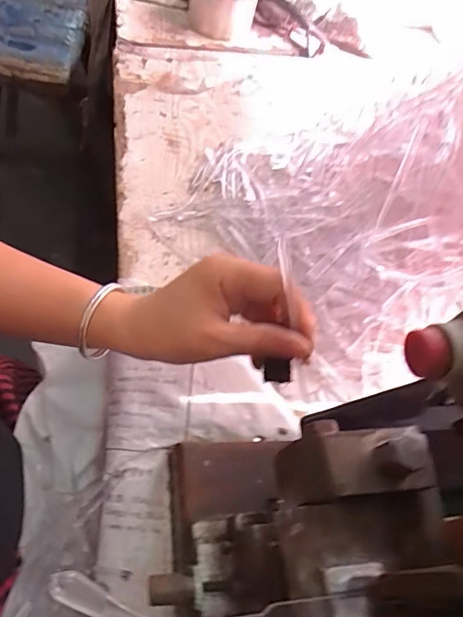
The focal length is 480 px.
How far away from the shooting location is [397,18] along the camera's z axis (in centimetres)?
105.4

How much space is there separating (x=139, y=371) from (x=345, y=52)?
2.208 ft

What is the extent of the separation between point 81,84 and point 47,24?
0.380m

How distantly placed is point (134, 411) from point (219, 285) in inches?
6.93

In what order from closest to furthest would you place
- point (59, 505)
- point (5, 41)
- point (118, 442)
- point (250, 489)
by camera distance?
point (250, 489)
point (118, 442)
point (59, 505)
point (5, 41)

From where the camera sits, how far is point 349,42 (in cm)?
84.9

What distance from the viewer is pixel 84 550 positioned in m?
0.453

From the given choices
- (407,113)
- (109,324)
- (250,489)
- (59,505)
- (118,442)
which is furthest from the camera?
(407,113)

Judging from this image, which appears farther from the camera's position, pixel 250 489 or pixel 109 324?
pixel 250 489

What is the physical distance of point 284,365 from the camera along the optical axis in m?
0.354

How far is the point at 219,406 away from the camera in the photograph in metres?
0.444

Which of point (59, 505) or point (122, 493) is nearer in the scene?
point (122, 493)

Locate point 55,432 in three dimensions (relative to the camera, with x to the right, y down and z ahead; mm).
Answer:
(-196, 139, 500)

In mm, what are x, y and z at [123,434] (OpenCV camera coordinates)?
(-99, 116, 420)

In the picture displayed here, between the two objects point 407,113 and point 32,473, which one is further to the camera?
point 407,113

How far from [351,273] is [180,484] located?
0.904ft

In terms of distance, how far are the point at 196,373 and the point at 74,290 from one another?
0.144 m

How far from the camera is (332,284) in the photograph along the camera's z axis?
0.518 m

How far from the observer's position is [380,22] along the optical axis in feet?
3.573

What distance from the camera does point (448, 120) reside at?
20.24 inches

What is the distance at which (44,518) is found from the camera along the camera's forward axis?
46.1 centimetres

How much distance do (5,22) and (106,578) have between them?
1312 millimetres

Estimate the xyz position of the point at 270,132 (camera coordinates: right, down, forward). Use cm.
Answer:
(4.8, -23.4, 67.9)
